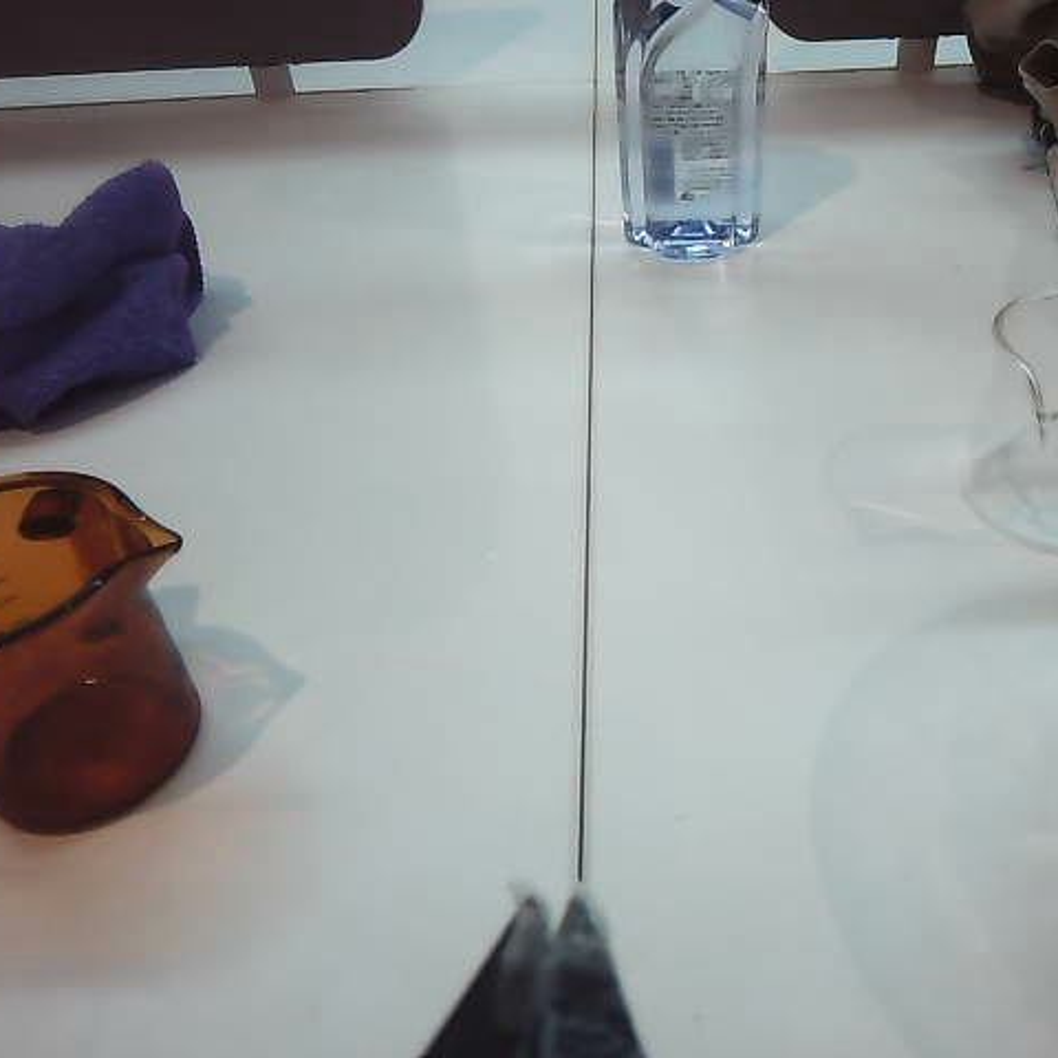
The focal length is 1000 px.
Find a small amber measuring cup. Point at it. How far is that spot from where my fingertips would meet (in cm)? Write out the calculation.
Where the fingertips would meet: pixel (558, 916), depth: about 9.6 cm
Small amber measuring cup: pixel (62, 688), depth: about 20.6 cm
Ahead = object depth - fingertip depth = 20.6 - 9.6 = 11.0 cm
Right of the fingertips: about -11.1 cm
Down from the fingertips: about -0.4 cm
Straight-line distance = sqrt(ahead^2 + right^2 + down^2) = sqrt(11.0^2 + (-11.1)^2 + (-0.4)^2) = 15.6 cm
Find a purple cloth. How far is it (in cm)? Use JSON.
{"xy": [49, 314], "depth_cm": 34.7}
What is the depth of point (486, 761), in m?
0.238
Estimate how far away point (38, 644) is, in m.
0.195
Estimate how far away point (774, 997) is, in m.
0.194
